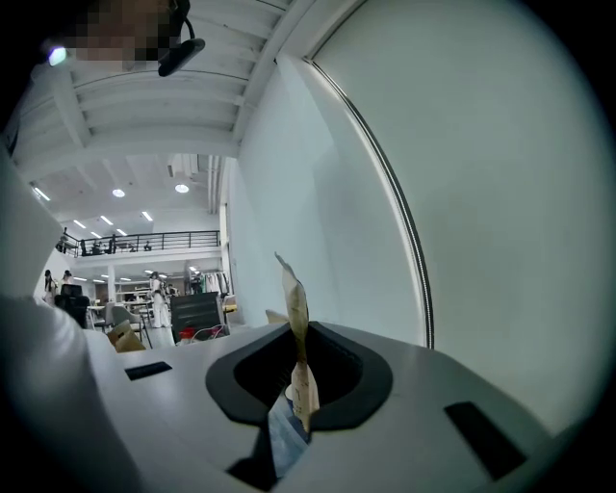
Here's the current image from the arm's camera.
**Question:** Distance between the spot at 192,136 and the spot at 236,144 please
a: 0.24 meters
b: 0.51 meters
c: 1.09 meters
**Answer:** b

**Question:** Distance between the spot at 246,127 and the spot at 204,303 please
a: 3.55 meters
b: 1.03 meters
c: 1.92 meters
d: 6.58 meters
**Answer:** c

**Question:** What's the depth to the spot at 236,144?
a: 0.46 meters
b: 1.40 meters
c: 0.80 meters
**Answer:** b

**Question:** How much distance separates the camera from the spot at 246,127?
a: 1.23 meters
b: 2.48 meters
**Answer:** a

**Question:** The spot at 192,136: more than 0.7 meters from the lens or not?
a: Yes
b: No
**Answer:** a

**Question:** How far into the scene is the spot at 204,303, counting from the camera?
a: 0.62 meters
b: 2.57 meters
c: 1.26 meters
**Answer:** c

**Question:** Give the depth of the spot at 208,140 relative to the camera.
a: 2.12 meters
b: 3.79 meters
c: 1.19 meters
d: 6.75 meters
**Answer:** c

